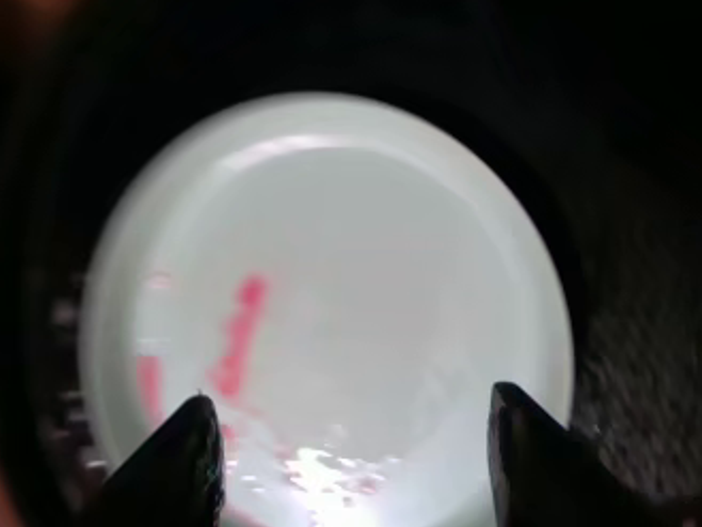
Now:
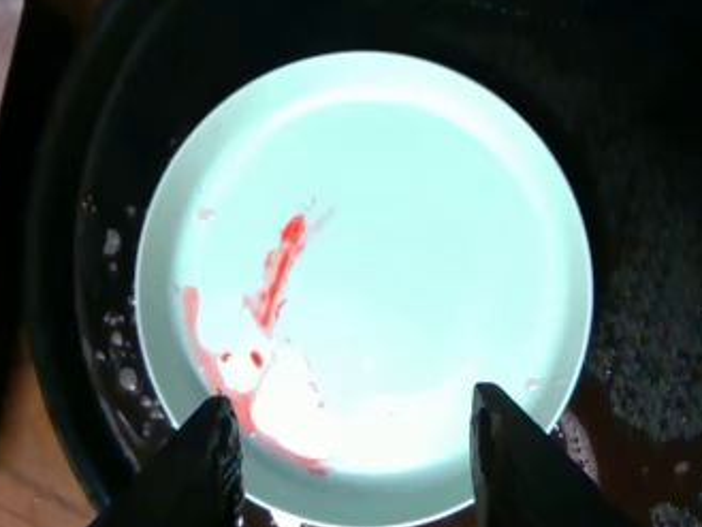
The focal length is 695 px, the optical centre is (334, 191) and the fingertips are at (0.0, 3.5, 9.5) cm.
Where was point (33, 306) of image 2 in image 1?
out of view
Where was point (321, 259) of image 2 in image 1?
[282, 321]
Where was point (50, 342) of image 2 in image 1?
[4, 423]
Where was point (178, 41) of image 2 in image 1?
[116, 91]
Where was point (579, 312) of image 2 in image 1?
[559, 365]
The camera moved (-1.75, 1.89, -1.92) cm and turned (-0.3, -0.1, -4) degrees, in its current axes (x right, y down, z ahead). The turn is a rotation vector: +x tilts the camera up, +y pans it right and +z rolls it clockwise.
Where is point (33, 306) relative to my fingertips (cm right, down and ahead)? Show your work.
Same point in image 1: out of view, so can't triangulate
Estimated depth ~ 31.3 cm
Right of the camera = (x - centre x) * depth / focal length = (33 - 334) * 31.3 / 695 = -13.6 cm
Down from the camera = (y - centre y) * depth / focal length = (306 - 191) * 31.3 / 695 = 5.2 cm
Offset = (right, down, depth) - fingertips = (-13.6, 5.2, 31.3) - (0.0, 3.5, 9.5) = (-13.6, 1.7, 21.8) cm
If I closed now, would that point be between the fingertips? no
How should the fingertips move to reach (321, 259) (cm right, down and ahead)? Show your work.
Same point in image 1: (282, 321)
Lens distortion: small
With the camera's turn undone = (282, 321) rotated by (0.3, 0.1, 4) degrees = (274, 313)
Shift in y = 313 - 259 = 54 px
Pixels from centre = 313 - 191 = 122 px
Depth = (focal length * move down - pixels from centre * move ahead) / shift = (695 * 1.89 - 122 * (-1.92)) / 54 = (1313.55 - (-234.24)) / 54 = 1547.79 / 54 = 28.7 cm
Right of the camera = (x - centre x) * depth / focal length = (321 - 334) * 28.7 / 695 = -0.5 cm
Down from the camera = (y - centre y) * depth / focal length = (259 - 191) * 28.7 / 695 = 2.8 cm
Offset = (right, down, depth) - fingertips = (-0.5, 2.8, 28.7) - (0.0, 3.5, 9.5) = (-0.5, -0.7, 19.2) cm
If I closed now, would that point be between the fingertips? no
